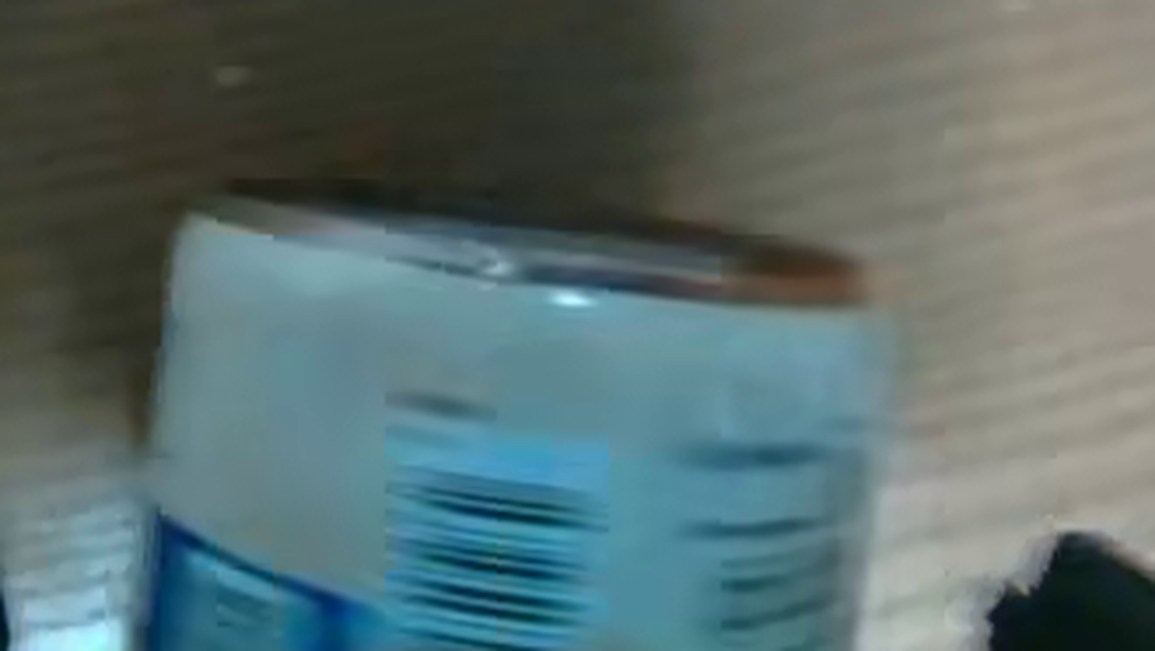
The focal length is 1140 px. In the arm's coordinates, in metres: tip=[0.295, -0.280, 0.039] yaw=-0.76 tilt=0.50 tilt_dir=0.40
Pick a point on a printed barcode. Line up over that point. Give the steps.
Printed barcode: pixel (495, 544)
Where the gripper would land: (496, 595)
Gap right in the picture ≈ -0.004 m
Gap up in the picture ≈ 0.010 m
Picture right, in the arm's axes = (cos(yaw), sin(yaw)) = (cos(-0.76), sin(-0.76)) = (0.725, -0.689)
Picture up, in the arm's axes = (-sin(yaw), cos(yaw)) = (0.689, 0.725)
Move = gap right × picture right + gap up × picture up = -0.004 × (0.725, -0.689) + 0.010 × (0.689, 0.725) = (0.004, 0.010) m
New position = tip + move = (0.295, -0.280) + (0.004, 0.010) = (0.299, -0.270) m
Distance to move = √(0.004² + 0.010²) = 0.011 m
Lined up to begin with (within 0.02 m)? 0.011 < 0.02, so yes
